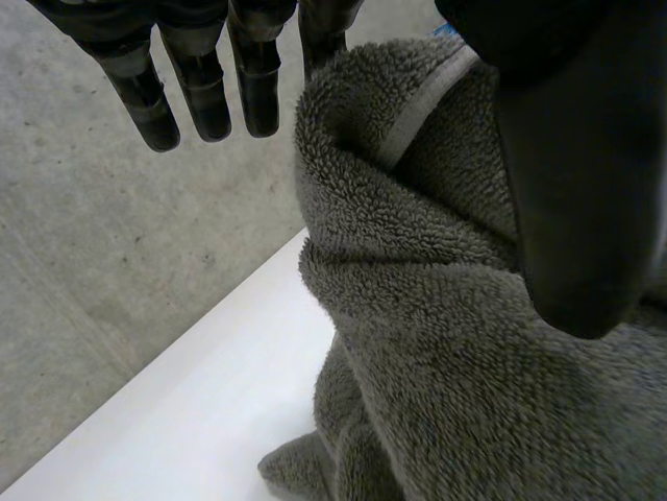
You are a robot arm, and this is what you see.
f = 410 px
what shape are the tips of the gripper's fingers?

rounded

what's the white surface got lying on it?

a grey towel

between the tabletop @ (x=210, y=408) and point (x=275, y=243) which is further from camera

point (x=275, y=243)

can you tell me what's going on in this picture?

a black robot hand is right up close to a crumpled grey towel on a white surface, with a grey concrete-looking floor beyond it.

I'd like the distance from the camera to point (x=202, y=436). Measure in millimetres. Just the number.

393

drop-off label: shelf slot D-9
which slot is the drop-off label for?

slot D-9

